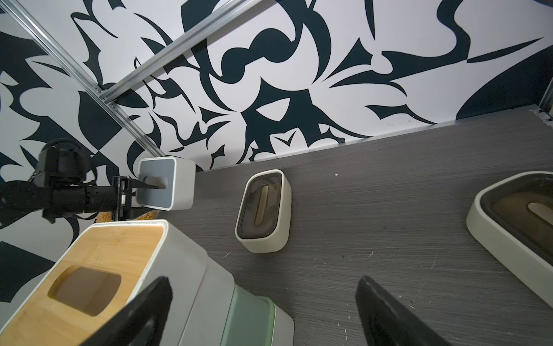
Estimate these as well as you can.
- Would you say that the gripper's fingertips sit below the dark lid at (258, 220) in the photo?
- Yes
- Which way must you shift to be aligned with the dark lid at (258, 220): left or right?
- Left
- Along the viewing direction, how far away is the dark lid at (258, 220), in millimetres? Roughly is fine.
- 460 mm
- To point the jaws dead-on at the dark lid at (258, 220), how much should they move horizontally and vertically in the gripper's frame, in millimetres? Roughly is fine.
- 23 mm to the left, 208 mm down
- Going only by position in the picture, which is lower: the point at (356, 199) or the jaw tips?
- The jaw tips
